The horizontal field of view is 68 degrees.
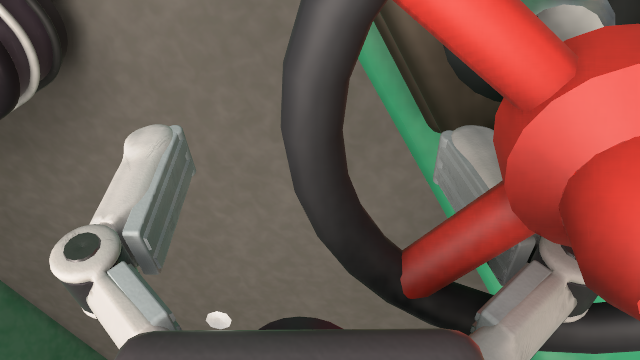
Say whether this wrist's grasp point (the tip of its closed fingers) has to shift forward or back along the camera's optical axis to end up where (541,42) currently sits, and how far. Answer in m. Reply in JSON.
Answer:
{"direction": "back", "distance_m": 0.061}

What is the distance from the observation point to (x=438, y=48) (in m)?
0.127

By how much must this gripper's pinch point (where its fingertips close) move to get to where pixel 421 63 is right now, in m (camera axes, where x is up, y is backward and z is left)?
(0.023, -0.011, -0.027)

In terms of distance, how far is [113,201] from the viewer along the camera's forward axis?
9.9 cm

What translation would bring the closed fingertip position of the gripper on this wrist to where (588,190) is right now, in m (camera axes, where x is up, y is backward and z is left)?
(-0.010, 0.064, -0.031)

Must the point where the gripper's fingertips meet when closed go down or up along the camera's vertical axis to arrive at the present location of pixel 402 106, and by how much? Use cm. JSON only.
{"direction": "up", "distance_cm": 2.6}

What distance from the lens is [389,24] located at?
0.128 m

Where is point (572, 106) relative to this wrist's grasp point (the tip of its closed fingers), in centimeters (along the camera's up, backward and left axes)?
(0.0, 6.1, -3.0)

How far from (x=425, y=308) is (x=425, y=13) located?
0.187ft

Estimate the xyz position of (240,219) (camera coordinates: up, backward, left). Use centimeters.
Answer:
(-11.7, -140.8, 23.6)

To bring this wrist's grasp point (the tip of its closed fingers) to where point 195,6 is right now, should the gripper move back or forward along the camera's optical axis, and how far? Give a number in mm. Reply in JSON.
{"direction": "forward", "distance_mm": 900}

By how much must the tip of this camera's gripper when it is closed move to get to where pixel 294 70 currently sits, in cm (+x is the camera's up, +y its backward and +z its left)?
(0.6, 5.4, 0.5)

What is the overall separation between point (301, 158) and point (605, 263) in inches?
1.67

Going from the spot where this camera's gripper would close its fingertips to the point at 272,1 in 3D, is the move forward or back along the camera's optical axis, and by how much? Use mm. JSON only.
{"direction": "forward", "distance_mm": 869}

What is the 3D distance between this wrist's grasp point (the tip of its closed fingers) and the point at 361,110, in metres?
1.016

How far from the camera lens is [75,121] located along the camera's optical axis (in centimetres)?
126.7

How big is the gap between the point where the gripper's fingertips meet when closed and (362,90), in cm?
99.1

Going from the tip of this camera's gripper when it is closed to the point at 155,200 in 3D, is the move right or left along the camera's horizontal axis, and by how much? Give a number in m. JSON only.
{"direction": "left", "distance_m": 0.036}

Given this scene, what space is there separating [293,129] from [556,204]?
0.125ft

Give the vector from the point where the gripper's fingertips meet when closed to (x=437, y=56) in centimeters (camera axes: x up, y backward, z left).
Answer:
(2.4, -0.8, -3.1)
